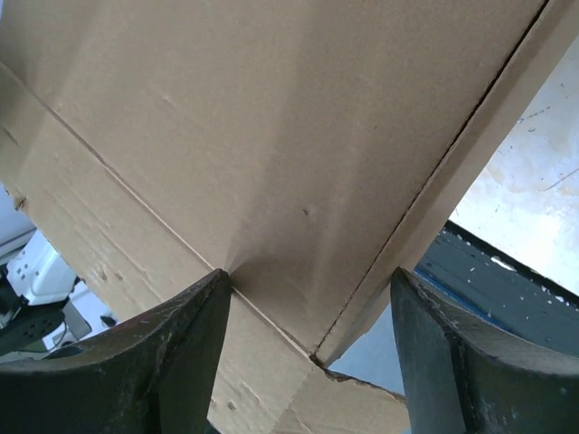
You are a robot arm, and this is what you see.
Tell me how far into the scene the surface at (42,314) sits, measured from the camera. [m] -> About 0.502 m
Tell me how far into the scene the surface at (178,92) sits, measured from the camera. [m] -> About 0.153 m
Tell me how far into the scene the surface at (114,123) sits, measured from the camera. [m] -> About 0.177 m
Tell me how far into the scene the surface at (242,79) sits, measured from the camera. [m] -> About 0.136 m
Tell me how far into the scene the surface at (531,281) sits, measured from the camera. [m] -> About 0.252 m
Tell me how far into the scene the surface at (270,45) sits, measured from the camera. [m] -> About 0.128 m
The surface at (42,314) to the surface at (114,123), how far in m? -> About 0.428 m
